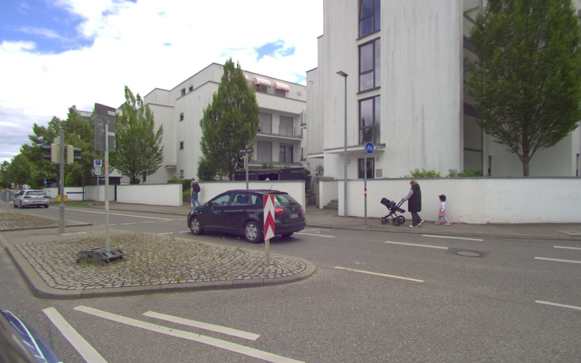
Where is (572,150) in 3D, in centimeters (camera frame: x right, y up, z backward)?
(1160, 124, -1338)

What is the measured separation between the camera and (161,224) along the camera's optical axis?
13.2 m

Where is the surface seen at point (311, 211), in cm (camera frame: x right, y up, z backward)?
(51, -73, -789)

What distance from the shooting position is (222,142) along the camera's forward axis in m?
21.1

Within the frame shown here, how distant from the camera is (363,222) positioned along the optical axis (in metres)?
12.5

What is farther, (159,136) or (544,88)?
(159,136)

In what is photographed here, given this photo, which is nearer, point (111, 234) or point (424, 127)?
point (111, 234)

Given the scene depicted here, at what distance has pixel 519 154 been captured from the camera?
14821 millimetres

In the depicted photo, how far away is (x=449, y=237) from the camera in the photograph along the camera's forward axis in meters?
9.20

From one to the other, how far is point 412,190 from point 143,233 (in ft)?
29.8

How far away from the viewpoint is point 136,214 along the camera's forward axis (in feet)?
64.7

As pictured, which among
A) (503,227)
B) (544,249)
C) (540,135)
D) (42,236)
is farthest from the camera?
(540,135)

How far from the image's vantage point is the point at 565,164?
13.6 metres

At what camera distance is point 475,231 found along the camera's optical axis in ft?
32.9

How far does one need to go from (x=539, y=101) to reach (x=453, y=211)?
4.68 m

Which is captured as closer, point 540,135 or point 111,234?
point 111,234

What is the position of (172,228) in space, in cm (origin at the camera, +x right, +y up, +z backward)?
(-443, -172, -1185)

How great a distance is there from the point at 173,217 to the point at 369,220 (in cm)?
1038

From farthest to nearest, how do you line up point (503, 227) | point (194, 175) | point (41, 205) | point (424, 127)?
point (194, 175) → point (41, 205) → point (424, 127) → point (503, 227)

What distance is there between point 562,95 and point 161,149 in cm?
3420

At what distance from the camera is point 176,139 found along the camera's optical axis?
35.9 m

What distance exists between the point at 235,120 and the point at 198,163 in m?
9.72

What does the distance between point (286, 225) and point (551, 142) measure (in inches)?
439
